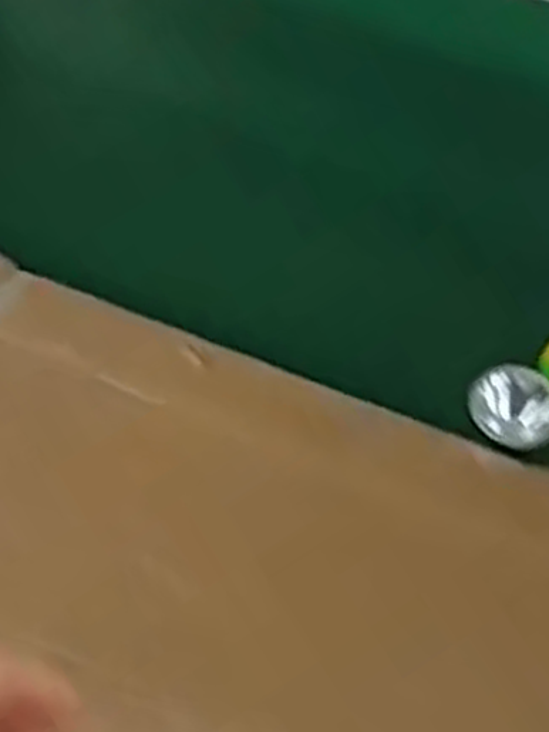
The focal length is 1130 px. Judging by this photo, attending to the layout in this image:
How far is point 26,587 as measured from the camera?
534mm

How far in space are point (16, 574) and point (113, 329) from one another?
138mm

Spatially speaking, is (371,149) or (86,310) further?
(371,149)

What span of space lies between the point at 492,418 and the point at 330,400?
0.082 metres

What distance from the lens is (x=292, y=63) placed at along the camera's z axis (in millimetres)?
921

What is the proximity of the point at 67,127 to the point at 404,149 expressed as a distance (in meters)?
0.284

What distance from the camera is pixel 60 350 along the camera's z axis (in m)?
0.593

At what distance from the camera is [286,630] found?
1.802ft

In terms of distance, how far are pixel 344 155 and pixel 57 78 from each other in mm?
247

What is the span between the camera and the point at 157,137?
939mm

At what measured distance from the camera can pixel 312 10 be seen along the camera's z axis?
90.2 centimetres

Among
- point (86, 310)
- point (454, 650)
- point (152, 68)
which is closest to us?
point (454, 650)

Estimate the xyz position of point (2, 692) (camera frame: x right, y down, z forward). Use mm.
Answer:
(-89, 108, 380)

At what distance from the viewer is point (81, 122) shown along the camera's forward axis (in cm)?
91.9

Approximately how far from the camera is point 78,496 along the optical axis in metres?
0.547

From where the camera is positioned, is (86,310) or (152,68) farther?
(152,68)

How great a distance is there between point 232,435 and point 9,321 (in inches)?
5.36

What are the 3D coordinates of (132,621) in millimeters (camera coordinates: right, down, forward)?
(-67, 122, 543)

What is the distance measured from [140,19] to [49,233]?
19.6 centimetres

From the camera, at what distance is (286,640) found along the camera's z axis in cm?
54.8

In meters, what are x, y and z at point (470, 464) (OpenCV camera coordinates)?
(0.098, 0.049, 0.559)

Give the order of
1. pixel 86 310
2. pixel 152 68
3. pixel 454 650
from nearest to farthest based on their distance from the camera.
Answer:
1. pixel 454 650
2. pixel 86 310
3. pixel 152 68
